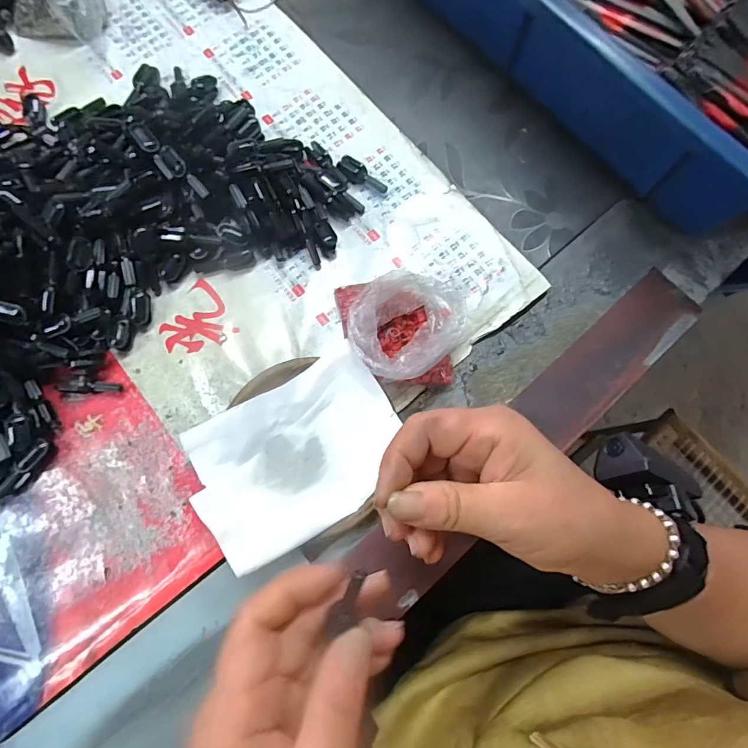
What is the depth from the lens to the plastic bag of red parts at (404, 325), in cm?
29.3
